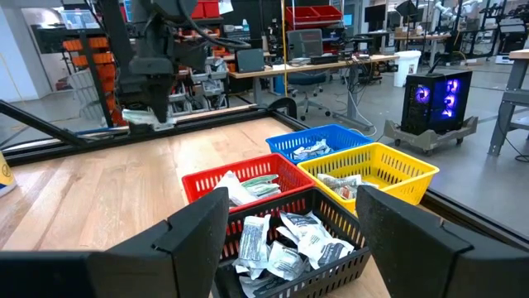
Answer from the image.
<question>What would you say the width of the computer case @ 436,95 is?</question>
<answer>From the image, the width of the computer case @ 436,95 is estimated at 0.574m.</answer>
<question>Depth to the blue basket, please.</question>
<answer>The depth at the blue basket is 0.503m.</answer>
